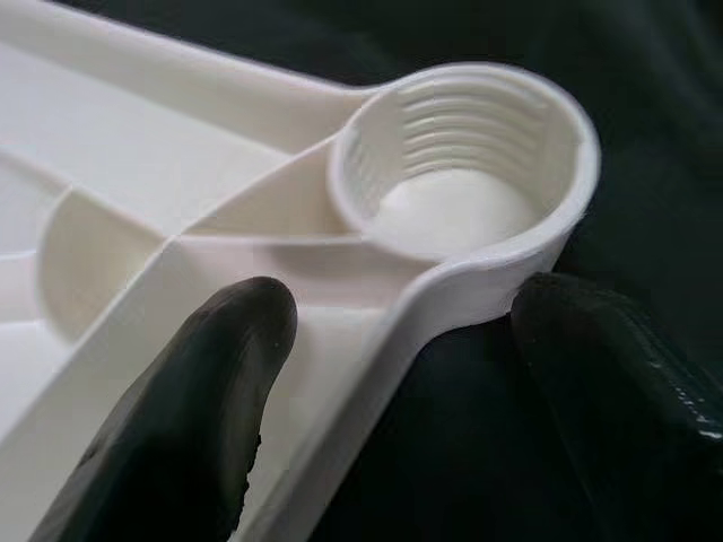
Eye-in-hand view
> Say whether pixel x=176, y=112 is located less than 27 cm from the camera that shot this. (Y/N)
Y
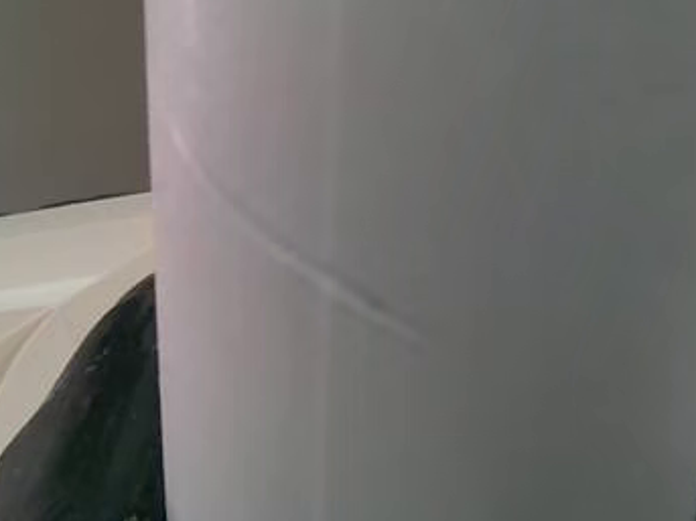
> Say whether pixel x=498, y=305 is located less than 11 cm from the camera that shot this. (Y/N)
Y
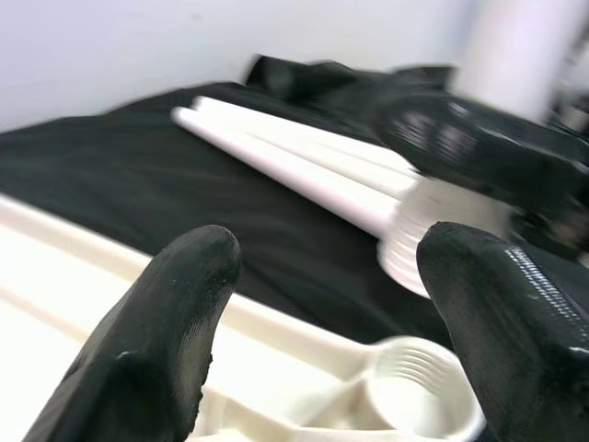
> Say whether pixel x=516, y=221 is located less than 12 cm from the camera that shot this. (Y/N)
N
